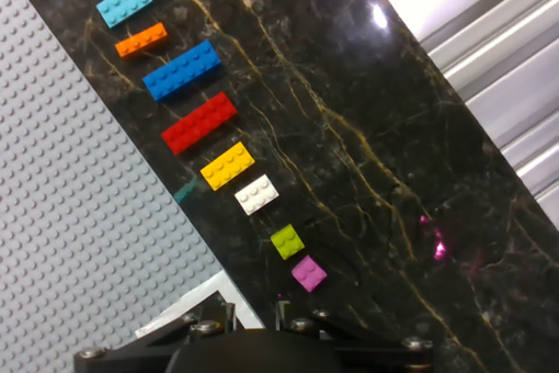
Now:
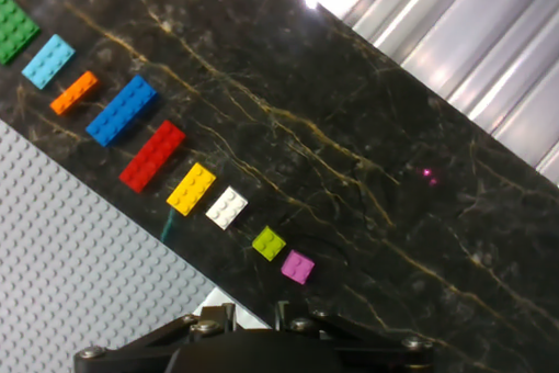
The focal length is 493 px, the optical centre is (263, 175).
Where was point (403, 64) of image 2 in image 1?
[468, 102]
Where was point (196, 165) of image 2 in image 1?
[239, 144]
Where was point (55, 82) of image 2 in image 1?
[125, 25]
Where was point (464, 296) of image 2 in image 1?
[463, 351]
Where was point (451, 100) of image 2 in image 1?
[503, 151]
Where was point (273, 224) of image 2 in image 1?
[297, 224]
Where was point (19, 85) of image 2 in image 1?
[89, 17]
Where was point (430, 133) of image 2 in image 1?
[475, 178]
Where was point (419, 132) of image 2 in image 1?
[465, 174]
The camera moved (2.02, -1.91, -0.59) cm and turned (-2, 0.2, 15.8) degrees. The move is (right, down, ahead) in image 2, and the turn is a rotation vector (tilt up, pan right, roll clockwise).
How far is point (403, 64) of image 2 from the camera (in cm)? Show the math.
Match in image 1: (468, 102)
Lens distortion: small
Corrected for the turn = (468, 102) rotated by (2, -0.2, -15.8) degrees = (437, 31)
Parallax in x = 437 - 403 = 34 px
Pixels from centre = 437 - 263 = 174 px
Depth = (focal length * move right - pixels from centre * move ahead) / parallax = (493 * 2.02 - 174 * (-0.59)) / 34 = (995.86 - (-102.66)) / 34 = 1098.52 / 34 = 32.3 cm
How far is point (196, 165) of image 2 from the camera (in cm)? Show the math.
Match in image 1: (239, 144)
Lens distortion: small
Corrected for the turn = (239, 144) rotated by (2, -0.2, -15.8) degrees = (227, 135)
Parallax in x = 227 - 196 = 31 px
Pixels from centre = 227 - 263 = -36 px
Depth = (focal length * move right - pixels from centre * move ahead) / parallax = (493 * 2.02 - (-36) * (-0.59)) / 31 = (995.86 - 21.24) / 31 = 974.62 / 31 = 31.4 cm
